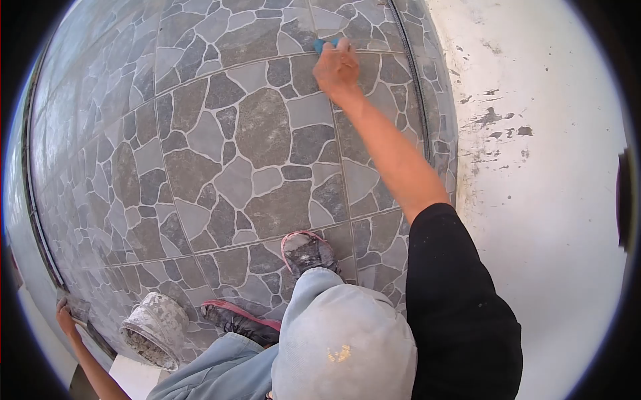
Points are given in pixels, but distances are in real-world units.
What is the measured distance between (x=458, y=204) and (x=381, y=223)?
276 millimetres

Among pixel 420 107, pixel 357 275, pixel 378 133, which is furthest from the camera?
pixel 357 275

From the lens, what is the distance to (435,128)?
46.9cm

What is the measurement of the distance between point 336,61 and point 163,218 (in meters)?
0.519

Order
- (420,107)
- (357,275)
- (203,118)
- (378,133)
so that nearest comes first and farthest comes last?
(378,133) < (203,118) < (420,107) < (357,275)

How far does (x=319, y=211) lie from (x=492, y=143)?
1.538 ft

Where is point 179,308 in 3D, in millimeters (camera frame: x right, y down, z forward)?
(-427, 330, 460)

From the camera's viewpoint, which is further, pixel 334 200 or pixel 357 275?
pixel 357 275

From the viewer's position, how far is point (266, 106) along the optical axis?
1.276ft

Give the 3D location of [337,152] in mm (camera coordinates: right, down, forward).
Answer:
(41, -105, 442)

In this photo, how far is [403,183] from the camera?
27.7 centimetres

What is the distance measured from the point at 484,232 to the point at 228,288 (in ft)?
2.363

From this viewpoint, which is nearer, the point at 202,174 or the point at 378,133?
the point at 378,133

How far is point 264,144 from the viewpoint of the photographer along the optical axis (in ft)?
1.344

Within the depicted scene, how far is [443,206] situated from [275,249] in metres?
0.369

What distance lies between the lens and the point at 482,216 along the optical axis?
1.423ft

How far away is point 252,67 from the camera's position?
1.180 feet

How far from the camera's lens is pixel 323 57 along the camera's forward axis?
318mm

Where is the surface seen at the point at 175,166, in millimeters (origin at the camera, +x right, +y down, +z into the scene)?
(-327, -78, 383)

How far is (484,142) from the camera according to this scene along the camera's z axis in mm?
384

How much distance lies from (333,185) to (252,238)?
0.223 metres

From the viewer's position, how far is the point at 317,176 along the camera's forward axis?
44.7 cm
